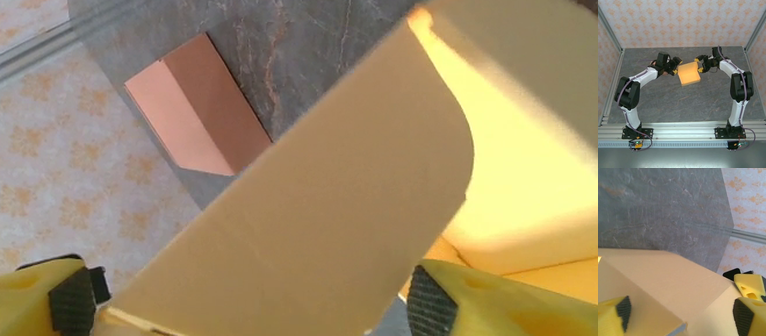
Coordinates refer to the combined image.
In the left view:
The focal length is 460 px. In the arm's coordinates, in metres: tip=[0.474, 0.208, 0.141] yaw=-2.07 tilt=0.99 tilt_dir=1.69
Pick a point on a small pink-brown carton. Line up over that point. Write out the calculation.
Small pink-brown carton: pixel (198, 114)
Spot straight below the gripper: (254, 273)
Error right in the picture ≈ -0.145 m
Error up in the picture ≈ -0.173 m (as if seen from straight overhead; perspective puts the point's pixel above the landing spot)
Picture right, in the arm's axes = (cos(yaw), sin(yaw)) = (cos(-2.07), sin(-2.07)) = (-0.479, -0.878)
Picture up, in the arm's axes = (-sin(yaw), cos(yaw)) = (0.878, -0.479)
Move = error right * picture right + error up * picture up = -0.145 * (-0.479, -0.878) + (-0.173) * (0.878, -0.479) = (-0.082, 0.210) m
Goal = tip + move = (0.474, 0.208) + (-0.082, 0.210) = (0.392, 0.418) m
Distance to move = sqrt((-0.082)^2 + 0.210^2) = 0.225 m
Already lined up (within 0.02 m)? 0.225 >= 0.02, so no
